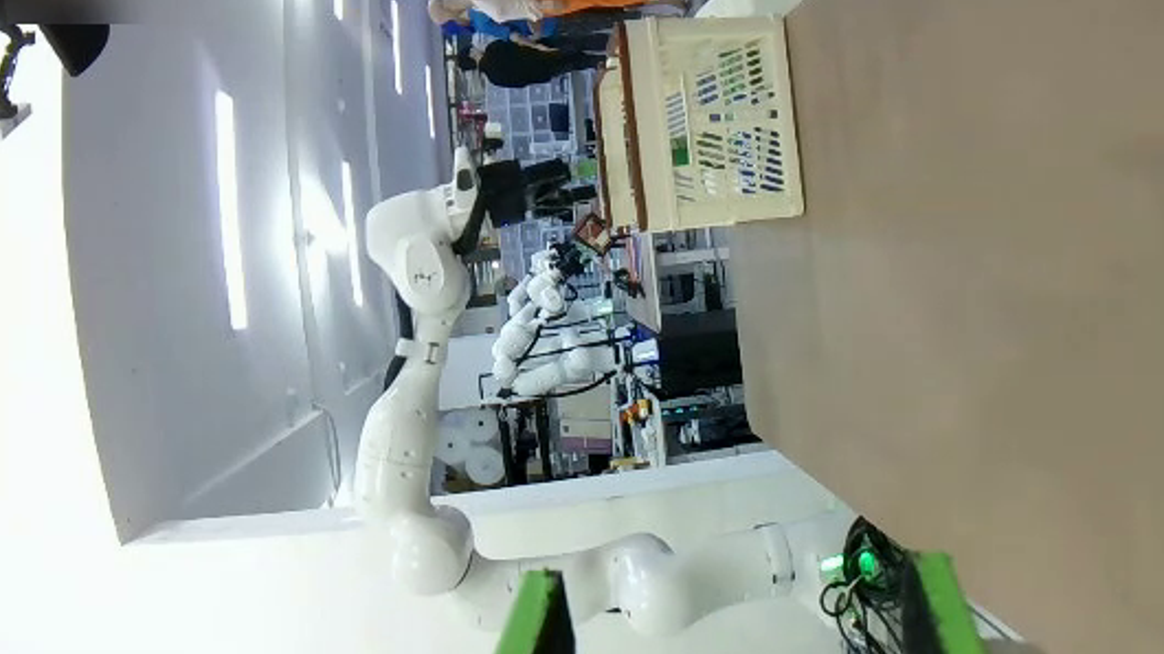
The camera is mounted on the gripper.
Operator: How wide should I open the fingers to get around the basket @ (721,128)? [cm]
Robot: 17.7
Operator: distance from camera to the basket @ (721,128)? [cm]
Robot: 86.0
